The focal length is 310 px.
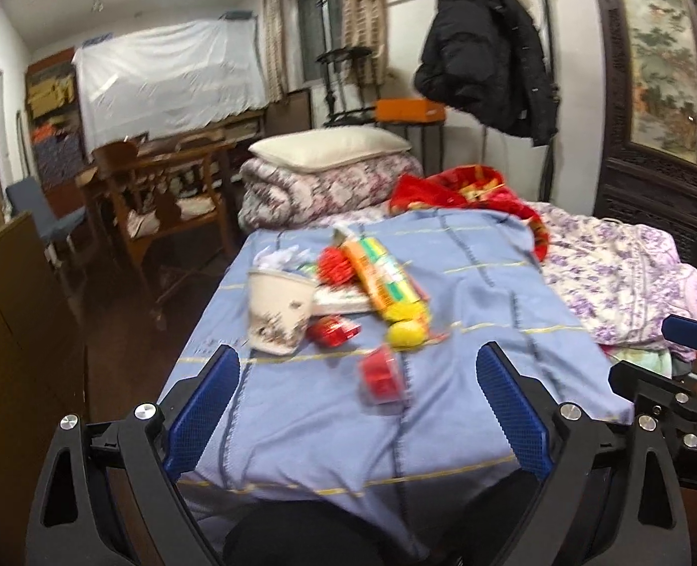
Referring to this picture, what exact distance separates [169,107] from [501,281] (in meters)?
3.181

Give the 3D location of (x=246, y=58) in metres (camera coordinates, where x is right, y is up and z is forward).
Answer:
(-1.124, 2.374, 2.530)

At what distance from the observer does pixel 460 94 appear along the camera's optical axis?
758 mm

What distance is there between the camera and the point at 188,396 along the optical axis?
0.079 m

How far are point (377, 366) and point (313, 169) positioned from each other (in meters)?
1.010

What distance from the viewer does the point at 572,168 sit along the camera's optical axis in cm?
115.4

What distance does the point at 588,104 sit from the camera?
36.66 inches

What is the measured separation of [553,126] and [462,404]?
1.214 metres

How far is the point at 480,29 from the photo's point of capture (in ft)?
2.097

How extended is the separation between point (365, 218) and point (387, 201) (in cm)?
29.8

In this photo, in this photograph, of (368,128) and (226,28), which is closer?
(368,128)

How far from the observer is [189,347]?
341 mm

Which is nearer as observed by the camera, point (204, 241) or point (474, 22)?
point (474, 22)

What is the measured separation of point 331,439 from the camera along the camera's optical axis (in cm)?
23.3

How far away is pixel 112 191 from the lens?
85.9cm

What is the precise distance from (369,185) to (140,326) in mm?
1219

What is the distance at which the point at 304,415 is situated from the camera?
256mm

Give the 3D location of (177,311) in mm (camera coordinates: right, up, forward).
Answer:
(-783, -143, 1259)

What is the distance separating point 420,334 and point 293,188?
909 millimetres

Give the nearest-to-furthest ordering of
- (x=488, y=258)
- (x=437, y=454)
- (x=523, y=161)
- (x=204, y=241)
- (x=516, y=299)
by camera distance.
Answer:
(x=437, y=454)
(x=516, y=299)
(x=488, y=258)
(x=523, y=161)
(x=204, y=241)

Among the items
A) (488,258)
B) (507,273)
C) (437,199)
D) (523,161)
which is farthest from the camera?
(523,161)

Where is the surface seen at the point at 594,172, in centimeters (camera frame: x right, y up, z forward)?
(118.6, 51.1, 106.5)

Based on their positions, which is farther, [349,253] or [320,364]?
[349,253]
